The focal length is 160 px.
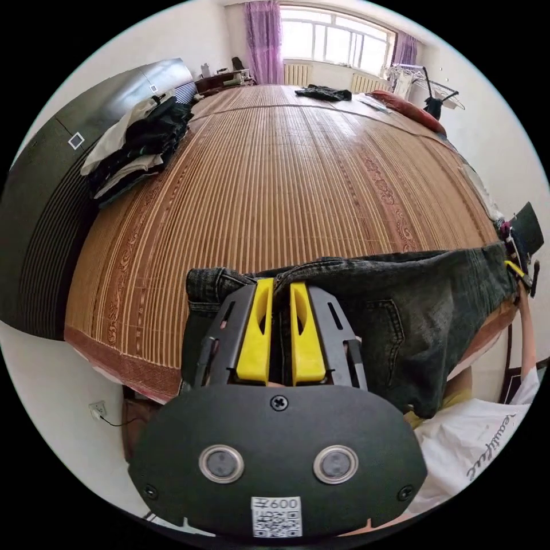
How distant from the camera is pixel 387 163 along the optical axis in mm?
437

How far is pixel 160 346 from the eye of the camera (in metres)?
0.261

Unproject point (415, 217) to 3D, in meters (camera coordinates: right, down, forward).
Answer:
(0.419, -0.187, 0.359)

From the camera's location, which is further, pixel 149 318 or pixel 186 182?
pixel 186 182

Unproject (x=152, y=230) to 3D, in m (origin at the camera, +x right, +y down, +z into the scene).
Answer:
(-0.345, -0.136, 0.355)

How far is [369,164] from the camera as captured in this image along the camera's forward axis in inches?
16.84

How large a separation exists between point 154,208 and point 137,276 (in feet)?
0.737

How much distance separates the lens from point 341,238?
34.2 centimetres

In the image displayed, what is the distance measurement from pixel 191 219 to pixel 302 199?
28.6 cm

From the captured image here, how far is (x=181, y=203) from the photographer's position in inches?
14.95

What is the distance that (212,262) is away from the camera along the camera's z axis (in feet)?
1.050

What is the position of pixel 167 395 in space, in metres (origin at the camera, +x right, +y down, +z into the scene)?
(-0.220, 0.231, 0.228)

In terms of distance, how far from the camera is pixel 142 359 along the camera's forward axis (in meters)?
0.248

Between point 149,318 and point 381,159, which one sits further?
point 381,159

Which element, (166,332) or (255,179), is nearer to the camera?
(166,332)

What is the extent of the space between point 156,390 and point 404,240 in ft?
2.224

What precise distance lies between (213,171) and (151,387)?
0.604m

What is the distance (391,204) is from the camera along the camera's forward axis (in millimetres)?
373

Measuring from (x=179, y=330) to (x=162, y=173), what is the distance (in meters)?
0.591

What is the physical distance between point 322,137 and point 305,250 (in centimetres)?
53.5
